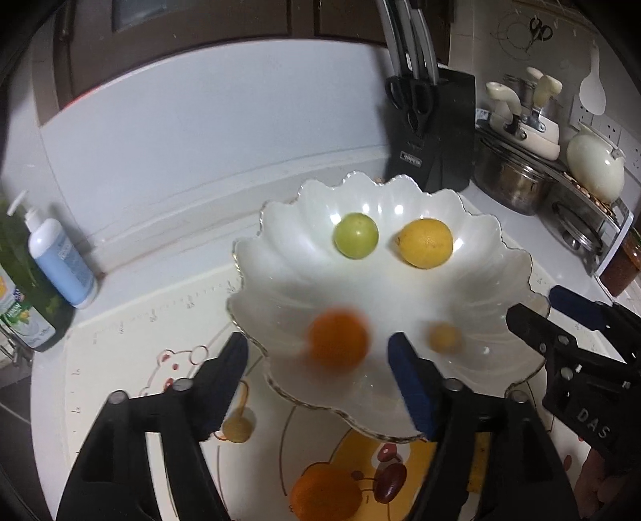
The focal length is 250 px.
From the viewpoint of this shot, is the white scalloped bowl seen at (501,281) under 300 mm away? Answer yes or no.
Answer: Yes
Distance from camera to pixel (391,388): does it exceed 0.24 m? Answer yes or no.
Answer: No
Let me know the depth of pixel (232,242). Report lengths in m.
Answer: About 0.310 m
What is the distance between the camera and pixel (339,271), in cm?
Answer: About 26.3 cm
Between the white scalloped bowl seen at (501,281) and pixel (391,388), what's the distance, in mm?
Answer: About 165 mm
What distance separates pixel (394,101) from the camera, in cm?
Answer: About 28.8 cm
